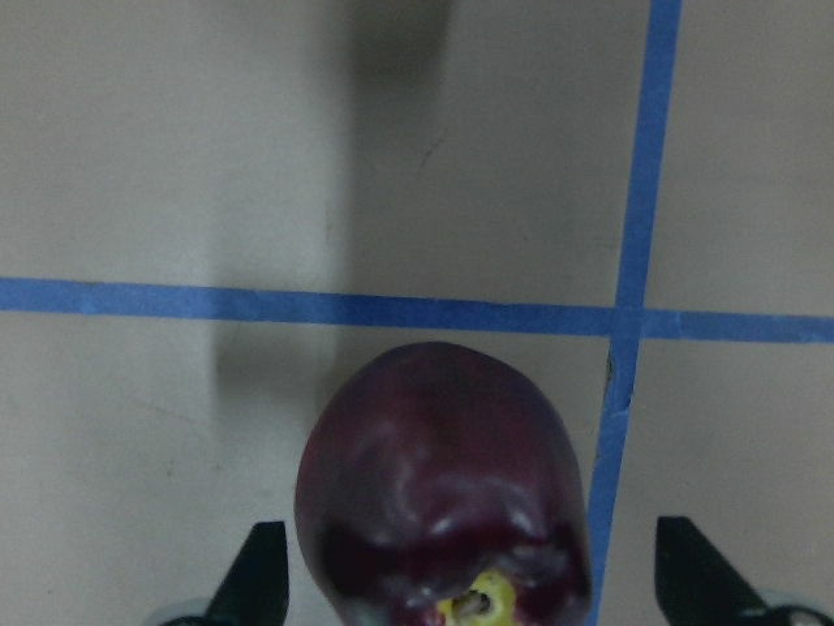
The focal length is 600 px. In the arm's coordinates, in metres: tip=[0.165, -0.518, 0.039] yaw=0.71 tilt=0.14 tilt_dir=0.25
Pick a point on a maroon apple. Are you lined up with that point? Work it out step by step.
Maroon apple: pixel (441, 511)
Where the gripper would land: (467, 532)
Offset right in the picture ~ -0.012 m
Offset up in the picture ~ 0.023 m
Picture right, in the arm's axes = (cos(yaw), sin(yaw)) = (cos(0.71), sin(0.71)) = (0.758, 0.652)
Picture up, in the arm's axes = (-sin(yaw), cos(yaw)) = (-0.652, 0.758)
Move = offset right * picture right + offset up * picture up = -0.012 * (0.758, 0.652) + 0.023 * (-0.652, 0.758) = (-0.024, 0.010) m
New position = tip + move = (0.165, -0.518) + (-0.024, 0.010) = (0.141, -0.508) m
Distance to move = sqrt((-0.024)**2 + 0.010**2) = 0.026 m
Lined up (within 0.02 m)? 0.026 >= 0.02, so no
